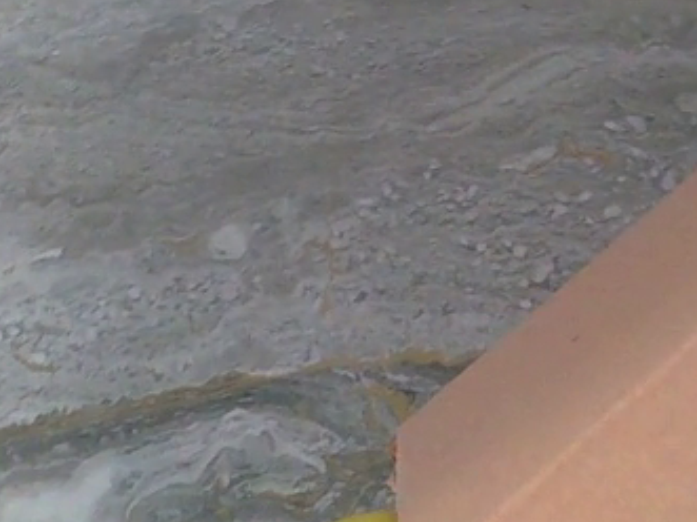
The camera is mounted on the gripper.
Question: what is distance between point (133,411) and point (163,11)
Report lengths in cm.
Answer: 12 cm.

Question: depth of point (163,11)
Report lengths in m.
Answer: 0.25 m.

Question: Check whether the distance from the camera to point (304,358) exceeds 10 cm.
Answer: Yes.

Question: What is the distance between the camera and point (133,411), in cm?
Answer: 22 cm.

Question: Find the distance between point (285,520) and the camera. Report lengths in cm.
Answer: 20 cm.

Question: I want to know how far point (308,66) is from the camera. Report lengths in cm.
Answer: 23 cm.

